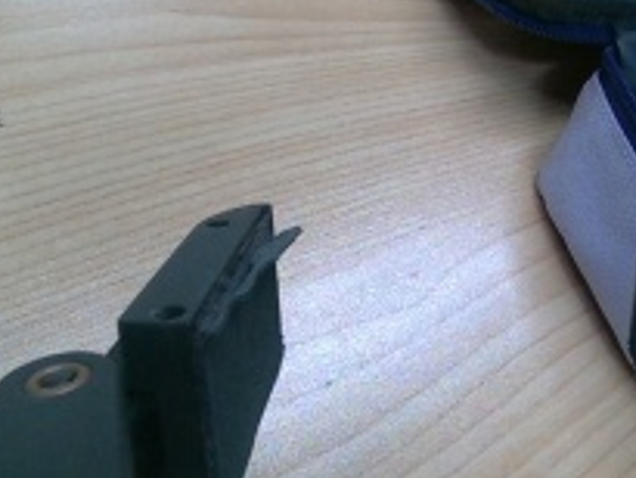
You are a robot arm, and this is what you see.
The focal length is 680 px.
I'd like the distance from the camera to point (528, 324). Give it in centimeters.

17.7 centimeters

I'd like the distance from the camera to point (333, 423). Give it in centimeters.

15.3 centimeters

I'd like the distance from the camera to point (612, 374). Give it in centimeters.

17.4 centimeters

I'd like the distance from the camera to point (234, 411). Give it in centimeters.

8.8 centimeters

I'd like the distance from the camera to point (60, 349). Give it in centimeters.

15.1 centimeters

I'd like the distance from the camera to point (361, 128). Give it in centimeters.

20.2 centimeters

